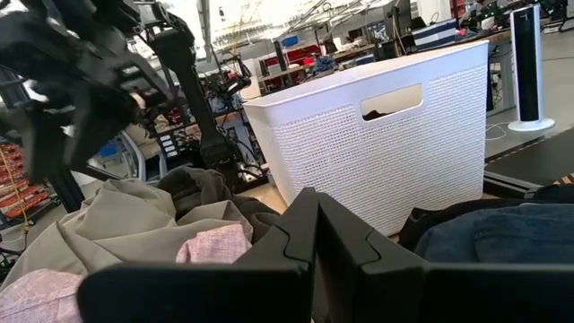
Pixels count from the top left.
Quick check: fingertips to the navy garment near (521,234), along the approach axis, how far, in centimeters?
7.7

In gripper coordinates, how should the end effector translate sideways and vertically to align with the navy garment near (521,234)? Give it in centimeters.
right: 15.6 and down: 6.4

